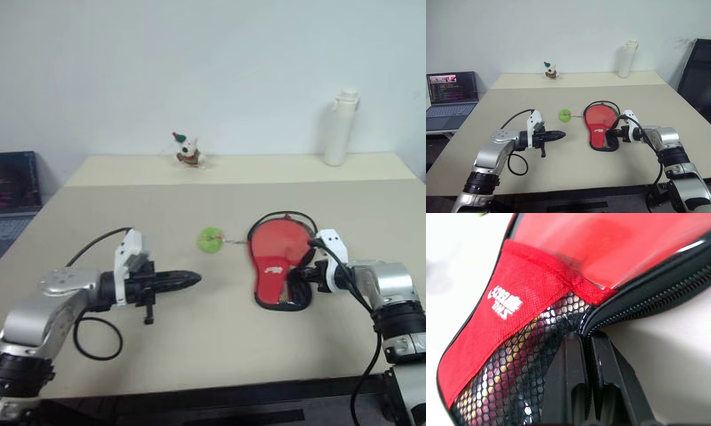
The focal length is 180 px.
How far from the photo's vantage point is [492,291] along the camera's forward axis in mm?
127

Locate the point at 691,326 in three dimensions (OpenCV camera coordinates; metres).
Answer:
(0.060, 0.004, 0.083)

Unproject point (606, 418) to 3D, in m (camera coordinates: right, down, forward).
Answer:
(0.015, 0.036, 0.063)

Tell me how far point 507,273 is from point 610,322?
0.265 ft

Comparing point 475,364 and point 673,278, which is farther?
point 475,364

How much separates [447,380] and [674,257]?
0.162m

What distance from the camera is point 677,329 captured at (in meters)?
0.085

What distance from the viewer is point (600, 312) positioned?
0.082 m

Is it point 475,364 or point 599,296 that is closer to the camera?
point 599,296

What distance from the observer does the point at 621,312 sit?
0.078m

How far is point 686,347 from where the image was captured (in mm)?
82

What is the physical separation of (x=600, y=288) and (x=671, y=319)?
3.9cm

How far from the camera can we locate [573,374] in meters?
0.063

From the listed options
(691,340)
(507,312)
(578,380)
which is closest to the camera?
(578,380)

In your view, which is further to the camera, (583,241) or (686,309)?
(583,241)

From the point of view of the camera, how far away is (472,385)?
114mm

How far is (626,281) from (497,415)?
102 millimetres

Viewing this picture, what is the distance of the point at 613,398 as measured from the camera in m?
0.062

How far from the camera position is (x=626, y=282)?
8.2 cm

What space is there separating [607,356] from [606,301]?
0.087 ft

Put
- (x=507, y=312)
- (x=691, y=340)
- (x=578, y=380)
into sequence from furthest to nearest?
1. (x=507, y=312)
2. (x=691, y=340)
3. (x=578, y=380)

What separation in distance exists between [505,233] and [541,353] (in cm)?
13.5

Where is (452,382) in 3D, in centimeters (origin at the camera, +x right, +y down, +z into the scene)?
(-8.2, 4.6, 12.5)
